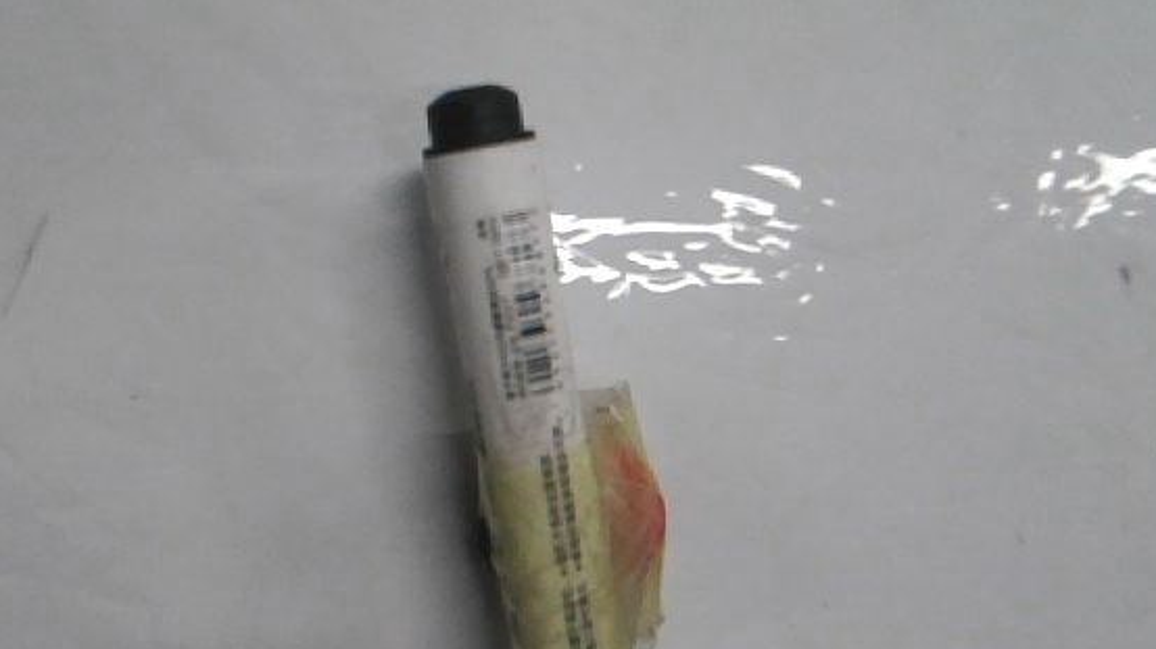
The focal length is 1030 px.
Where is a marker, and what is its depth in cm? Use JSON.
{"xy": [483, 161], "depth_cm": 13.5}
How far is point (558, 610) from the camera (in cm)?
15.3
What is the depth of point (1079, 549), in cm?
18.9
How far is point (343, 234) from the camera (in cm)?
16.1
